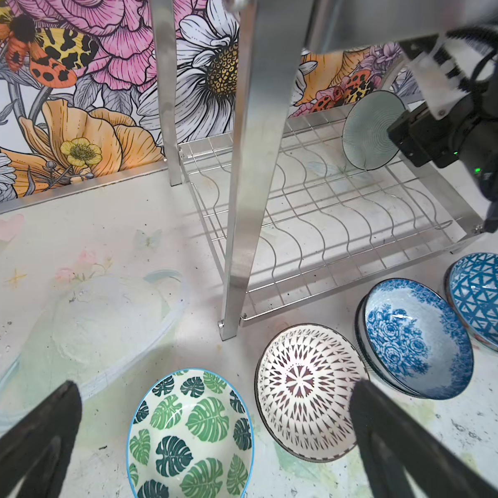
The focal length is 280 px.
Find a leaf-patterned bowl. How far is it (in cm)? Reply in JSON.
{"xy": [191, 435], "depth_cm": 31.0}
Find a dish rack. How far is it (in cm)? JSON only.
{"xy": [325, 224], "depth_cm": 46.0}
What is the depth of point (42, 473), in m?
0.077
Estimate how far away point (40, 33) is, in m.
0.337
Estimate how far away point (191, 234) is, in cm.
44.8
